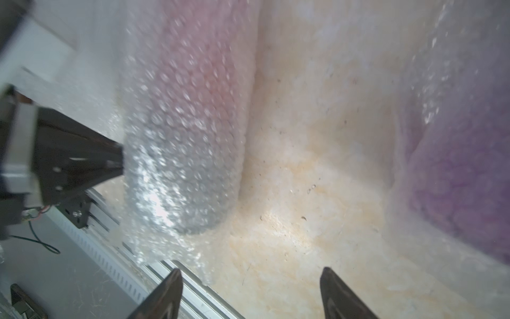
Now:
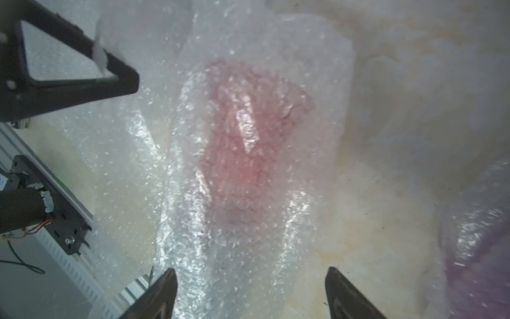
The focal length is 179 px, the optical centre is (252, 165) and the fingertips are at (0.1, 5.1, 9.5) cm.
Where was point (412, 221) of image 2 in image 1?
[373, 105]
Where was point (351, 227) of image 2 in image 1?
[315, 130]
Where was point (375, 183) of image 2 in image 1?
[329, 77]
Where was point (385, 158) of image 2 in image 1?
[335, 47]
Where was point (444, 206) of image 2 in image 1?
[400, 79]
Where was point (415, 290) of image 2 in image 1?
[387, 178]
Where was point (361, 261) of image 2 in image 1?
[329, 164]
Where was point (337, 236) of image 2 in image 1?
[303, 144]
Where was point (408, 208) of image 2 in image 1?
[366, 93]
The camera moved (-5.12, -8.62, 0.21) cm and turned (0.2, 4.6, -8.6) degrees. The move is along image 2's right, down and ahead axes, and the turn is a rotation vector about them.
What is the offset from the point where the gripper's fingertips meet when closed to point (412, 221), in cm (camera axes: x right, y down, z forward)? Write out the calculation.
In image 1: (373, 105)
Lens distortion: small, but non-square pixels can throw off triangulation
Depth ≈ 17.5 cm
Right of the camera ≈ 15.8 cm
Down from the camera ≈ 5.0 cm
From the fingertips = (right, down, depth) − fingertips = (15.8, 5.0, 17.5) − (0.1, 5.1, 9.5) = (15.7, -0.1, 8.0) cm
Between the fingers? no
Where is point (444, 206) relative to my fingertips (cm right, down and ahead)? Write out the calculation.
In image 1: (400, 79)
Lens distortion: small, but non-square pixels can throw off triangulation
Depth ≈ 16.7 cm
Right of the camera ≈ 18.0 cm
Down from the camera ≈ 3.5 cm
From the fingertips = (right, down, depth) − fingertips = (18.0, 3.5, 16.7) − (0.1, 5.1, 9.5) = (17.9, -1.6, 7.2) cm
Between the fingers? no
